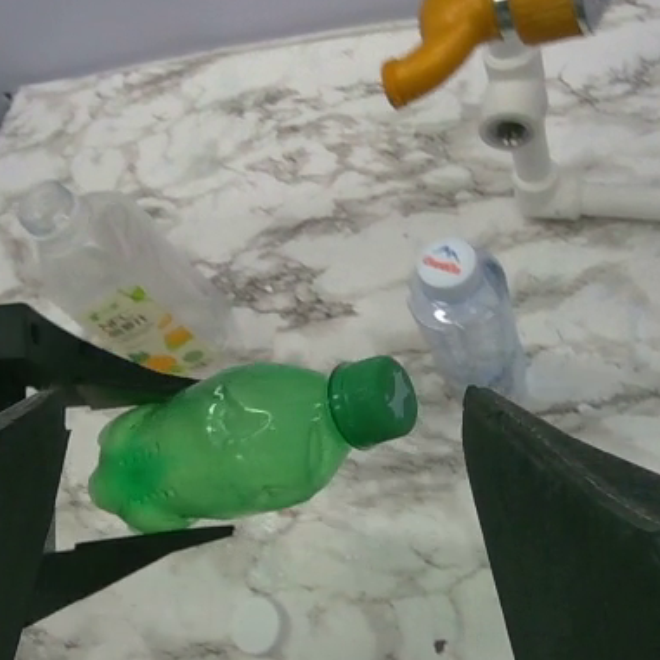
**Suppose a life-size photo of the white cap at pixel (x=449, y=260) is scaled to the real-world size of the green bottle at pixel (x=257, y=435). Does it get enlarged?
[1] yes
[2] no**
[1] yes

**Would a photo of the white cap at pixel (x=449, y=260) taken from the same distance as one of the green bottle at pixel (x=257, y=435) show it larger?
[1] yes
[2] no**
[2] no

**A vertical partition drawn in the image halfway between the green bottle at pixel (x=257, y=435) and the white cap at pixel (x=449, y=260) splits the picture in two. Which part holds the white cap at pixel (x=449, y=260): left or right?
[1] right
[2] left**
[1] right

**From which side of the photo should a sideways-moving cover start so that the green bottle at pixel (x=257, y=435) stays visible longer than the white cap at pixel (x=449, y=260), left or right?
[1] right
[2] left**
[1] right

